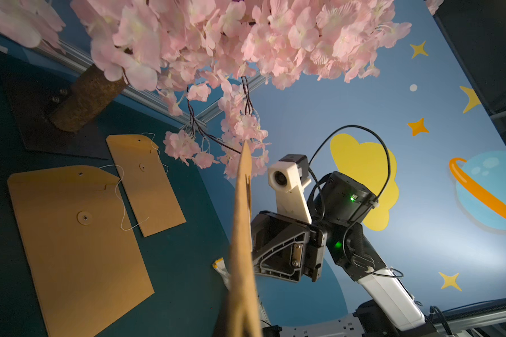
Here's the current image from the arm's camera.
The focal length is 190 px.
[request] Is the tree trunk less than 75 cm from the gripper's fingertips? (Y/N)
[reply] Y
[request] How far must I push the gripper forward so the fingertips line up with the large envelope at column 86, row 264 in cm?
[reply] ~15.5 cm
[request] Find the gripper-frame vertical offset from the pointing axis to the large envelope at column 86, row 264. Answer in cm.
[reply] down by 15.2 cm
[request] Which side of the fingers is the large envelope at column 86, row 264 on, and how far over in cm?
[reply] left by 23.6 cm
